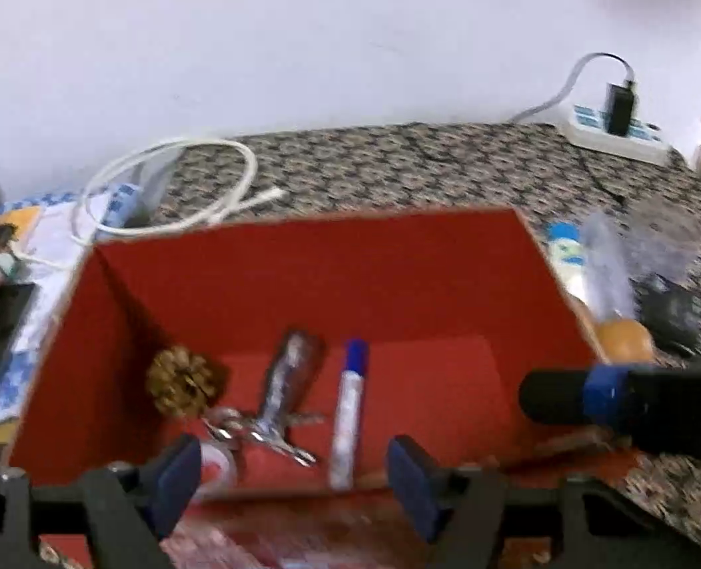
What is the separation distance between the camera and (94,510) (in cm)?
7.3

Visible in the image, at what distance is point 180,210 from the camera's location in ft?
1.849

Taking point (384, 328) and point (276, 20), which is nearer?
point (384, 328)

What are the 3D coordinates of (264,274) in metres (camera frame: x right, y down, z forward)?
(-0.059, -0.007, 0.337)

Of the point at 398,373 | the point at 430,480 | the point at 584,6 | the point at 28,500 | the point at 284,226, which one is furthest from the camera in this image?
the point at 584,6

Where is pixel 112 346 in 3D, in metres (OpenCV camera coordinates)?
(-0.166, 0.042, 0.316)

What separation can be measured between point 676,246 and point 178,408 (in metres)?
0.466

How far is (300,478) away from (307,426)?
0.138 feet

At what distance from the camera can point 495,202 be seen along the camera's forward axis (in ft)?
1.817

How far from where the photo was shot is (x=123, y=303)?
13.33 inches

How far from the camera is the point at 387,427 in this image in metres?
0.341

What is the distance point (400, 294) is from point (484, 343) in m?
0.090

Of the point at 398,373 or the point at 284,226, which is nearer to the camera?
the point at 284,226

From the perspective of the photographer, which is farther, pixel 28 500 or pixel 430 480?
pixel 430 480

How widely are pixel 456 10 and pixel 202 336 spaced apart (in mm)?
544

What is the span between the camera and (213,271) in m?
0.330

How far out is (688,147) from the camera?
2.417ft

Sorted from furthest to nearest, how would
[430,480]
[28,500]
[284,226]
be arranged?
[284,226], [430,480], [28,500]

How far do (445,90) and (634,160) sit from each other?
0.300 meters

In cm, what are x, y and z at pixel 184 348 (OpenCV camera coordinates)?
(-12.1, 4.6, 34.5)

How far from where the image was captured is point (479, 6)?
0.591 m

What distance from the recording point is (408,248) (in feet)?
1.102

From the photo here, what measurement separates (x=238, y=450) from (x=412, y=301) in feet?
0.544
